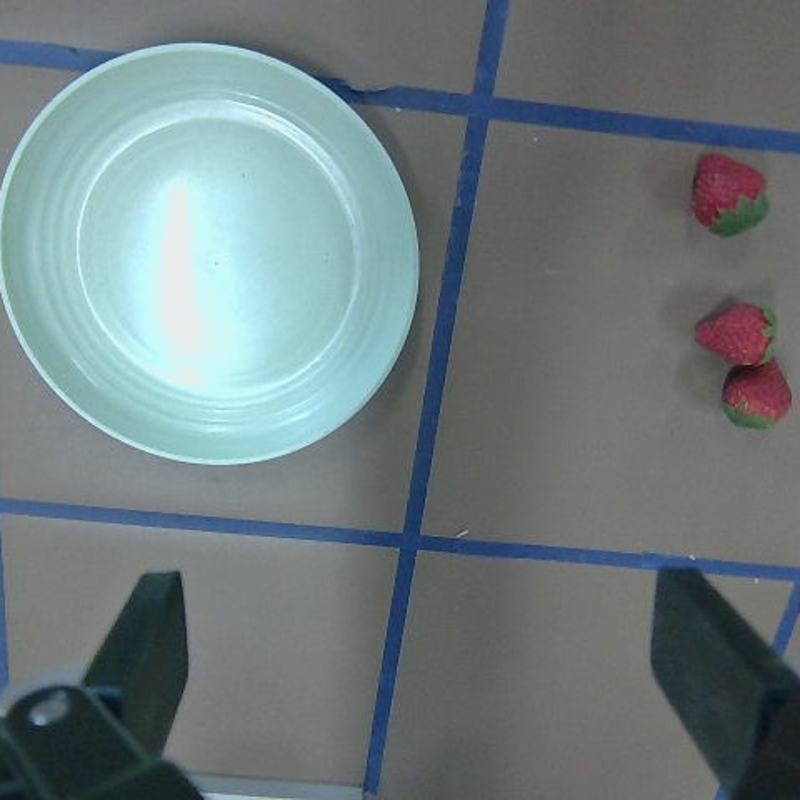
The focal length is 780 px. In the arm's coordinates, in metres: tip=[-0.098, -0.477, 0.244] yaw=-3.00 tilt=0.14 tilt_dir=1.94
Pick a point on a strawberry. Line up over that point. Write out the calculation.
Strawberry: at (732, 204)
Where the gripper would land: (379, 315)
Offset right in the picture: about 0.163 m
Offset up in the picture: about 0.051 m
Picture right, in the arm's axes = (cos(yaw), sin(yaw)) = (cos(-3.00), sin(-3.00)) = (-0.990, -0.141)
Picture up, in the arm's axes = (-sin(yaw), cos(yaw)) = (0.141, -0.990)
Move = offset right * picture right + offset up * picture up = 0.163 * (-0.990, -0.141) + 0.051 * (0.141, -0.990) = (-0.154, -0.073) m
Goal = tip + move = (-0.098, -0.477) + (-0.154, -0.073) = (-0.252, -0.550) m
Length of the move = sqrt((-0.154)^2 + (-0.073)^2) = 0.170 m
Lined up to begin with (within 0.02 m)? 0.170 >= 0.02, so no
